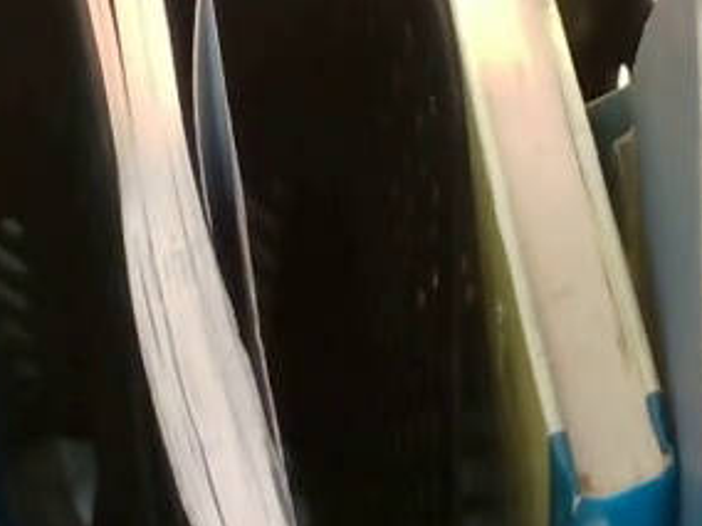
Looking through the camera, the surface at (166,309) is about thirty centimetres away.
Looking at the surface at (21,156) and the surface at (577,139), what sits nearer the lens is the surface at (577,139).
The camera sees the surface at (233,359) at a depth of twenty-nine centimetres.
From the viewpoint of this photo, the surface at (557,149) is thirty-two centimetres away.
